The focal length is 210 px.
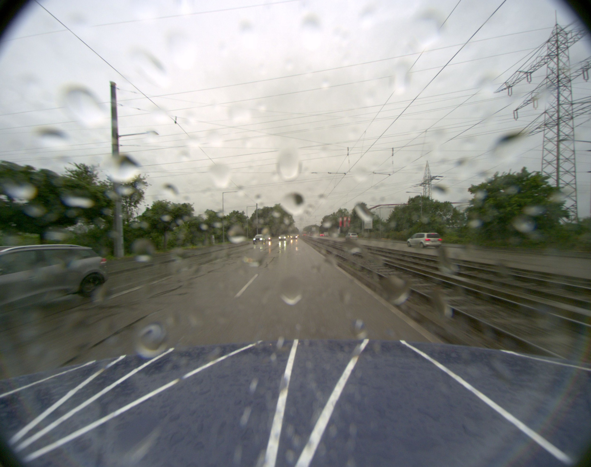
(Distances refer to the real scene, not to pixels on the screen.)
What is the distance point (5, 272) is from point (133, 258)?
11.7 metres

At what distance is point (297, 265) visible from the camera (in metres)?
10.9

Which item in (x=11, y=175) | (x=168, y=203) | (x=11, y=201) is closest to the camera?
(x=11, y=175)

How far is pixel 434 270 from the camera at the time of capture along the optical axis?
29.7 ft

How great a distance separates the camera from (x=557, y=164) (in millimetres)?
30427

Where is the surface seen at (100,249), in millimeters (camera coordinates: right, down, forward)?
(-15978, 1077, 16889)

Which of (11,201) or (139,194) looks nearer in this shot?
(11,201)

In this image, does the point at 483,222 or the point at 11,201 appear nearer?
the point at 11,201

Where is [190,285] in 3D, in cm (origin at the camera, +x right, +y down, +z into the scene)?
(-371, 172, 721)

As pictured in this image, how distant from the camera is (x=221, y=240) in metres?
36.4

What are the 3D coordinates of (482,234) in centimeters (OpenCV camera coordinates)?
(2208, -14, 2460)

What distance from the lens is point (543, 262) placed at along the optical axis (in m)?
12.1

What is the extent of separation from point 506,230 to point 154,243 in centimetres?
3679

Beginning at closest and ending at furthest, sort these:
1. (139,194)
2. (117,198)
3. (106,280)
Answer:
(106,280) → (117,198) → (139,194)

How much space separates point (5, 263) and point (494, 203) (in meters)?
29.7

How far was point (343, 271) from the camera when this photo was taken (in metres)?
8.73

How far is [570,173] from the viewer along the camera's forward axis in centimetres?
3049

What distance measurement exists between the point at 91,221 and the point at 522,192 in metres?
35.5

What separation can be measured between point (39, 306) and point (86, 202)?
763 centimetres

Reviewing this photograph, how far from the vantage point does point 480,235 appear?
81.0 feet

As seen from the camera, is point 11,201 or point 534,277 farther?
point 11,201

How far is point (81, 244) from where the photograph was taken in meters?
15.7

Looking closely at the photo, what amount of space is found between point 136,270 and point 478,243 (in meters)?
32.7
